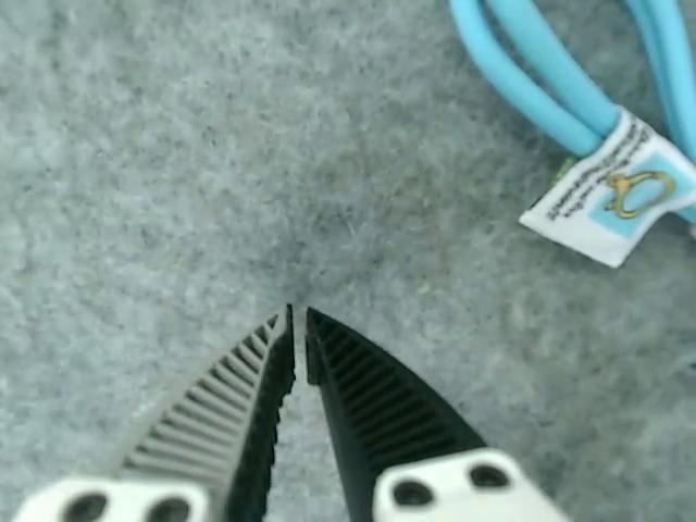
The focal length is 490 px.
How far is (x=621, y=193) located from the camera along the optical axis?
0.108m

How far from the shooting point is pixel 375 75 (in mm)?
108

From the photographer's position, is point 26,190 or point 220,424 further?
point 26,190

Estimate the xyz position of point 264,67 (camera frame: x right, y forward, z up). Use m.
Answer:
(-0.017, 0.108, 0.043)

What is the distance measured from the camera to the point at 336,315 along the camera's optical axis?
0.462 ft

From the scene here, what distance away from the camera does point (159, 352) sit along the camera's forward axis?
0.469ft

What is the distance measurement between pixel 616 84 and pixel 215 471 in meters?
0.114

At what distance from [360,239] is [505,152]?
4.2cm

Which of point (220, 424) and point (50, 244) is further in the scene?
point (50, 244)

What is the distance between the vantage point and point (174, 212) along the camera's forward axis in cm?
13.0

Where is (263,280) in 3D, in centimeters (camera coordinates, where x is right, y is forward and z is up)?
(-2.2, 13.7, -0.5)

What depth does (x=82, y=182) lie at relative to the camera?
127 mm

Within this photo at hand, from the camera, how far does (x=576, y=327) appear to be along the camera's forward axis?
5.07 inches

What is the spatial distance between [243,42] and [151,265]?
0.210 ft

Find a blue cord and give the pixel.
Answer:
(521, 77)

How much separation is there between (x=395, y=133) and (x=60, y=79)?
0.082 meters

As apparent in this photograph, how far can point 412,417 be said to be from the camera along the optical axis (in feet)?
0.326
